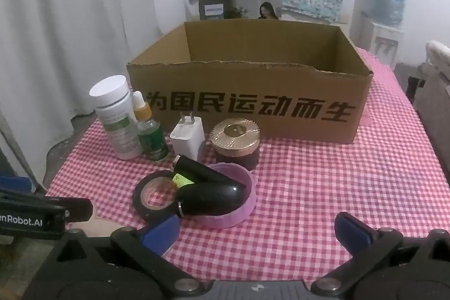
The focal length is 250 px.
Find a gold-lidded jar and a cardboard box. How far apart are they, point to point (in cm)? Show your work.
Gold-lidded jar: pixel (235, 138), depth ≈ 27.0 cm
Cardboard box: pixel (298, 79), depth ≈ 26.2 cm
Offset in the image plane ≈ 9.7 cm
Depth offset = 27.0 - 26.2 = 0.8 cm
Distance = sqrt(offset in the image plane^2 + depth offset^2) = sqrt(9.7^2 + 0.8^2) = 9.7 cm
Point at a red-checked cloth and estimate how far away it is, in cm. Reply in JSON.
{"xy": [387, 179], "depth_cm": 28.1}
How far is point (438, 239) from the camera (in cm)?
6.6
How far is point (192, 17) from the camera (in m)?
1.71
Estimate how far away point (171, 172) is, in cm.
27.3
